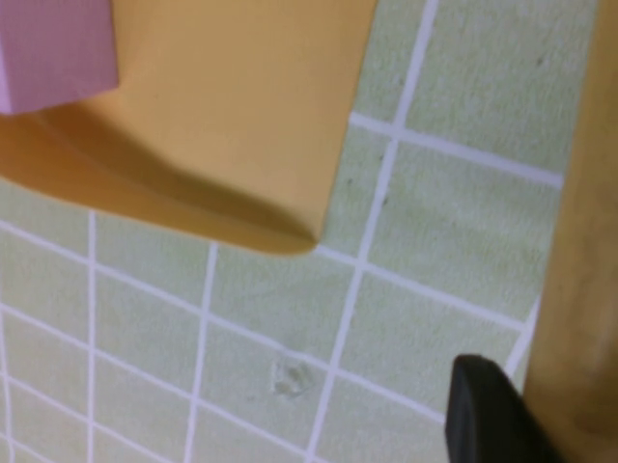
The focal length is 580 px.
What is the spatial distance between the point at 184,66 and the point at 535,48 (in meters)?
0.093

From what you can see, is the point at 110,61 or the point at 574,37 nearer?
the point at 574,37

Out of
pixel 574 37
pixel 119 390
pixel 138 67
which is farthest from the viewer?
pixel 119 390

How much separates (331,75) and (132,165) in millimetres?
74

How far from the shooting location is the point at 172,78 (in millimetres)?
170

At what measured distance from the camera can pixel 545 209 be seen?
0.146m

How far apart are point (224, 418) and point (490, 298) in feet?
0.363

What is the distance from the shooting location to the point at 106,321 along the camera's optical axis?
0.733 ft

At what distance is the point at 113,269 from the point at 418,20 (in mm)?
135

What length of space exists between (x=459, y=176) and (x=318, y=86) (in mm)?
44

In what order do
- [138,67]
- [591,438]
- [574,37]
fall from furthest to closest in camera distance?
[138,67], [574,37], [591,438]

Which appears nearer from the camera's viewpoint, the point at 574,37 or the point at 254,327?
the point at 574,37

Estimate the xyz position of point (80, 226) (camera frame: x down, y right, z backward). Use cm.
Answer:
(-0.6, -8.0, -20.9)

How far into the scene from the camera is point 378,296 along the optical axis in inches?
6.81

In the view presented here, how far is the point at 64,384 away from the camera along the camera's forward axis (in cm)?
24.9

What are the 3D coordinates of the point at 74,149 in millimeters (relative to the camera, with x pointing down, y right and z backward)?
(-31, -76, -194)

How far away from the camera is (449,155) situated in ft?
0.492

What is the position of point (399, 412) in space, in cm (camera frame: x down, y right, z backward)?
(5.3, 2.9, -18.6)

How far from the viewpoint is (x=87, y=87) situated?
17.0cm

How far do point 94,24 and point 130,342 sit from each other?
115 millimetres

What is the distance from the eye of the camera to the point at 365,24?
145 millimetres

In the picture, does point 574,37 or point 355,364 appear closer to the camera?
point 574,37

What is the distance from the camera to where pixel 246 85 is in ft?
0.533
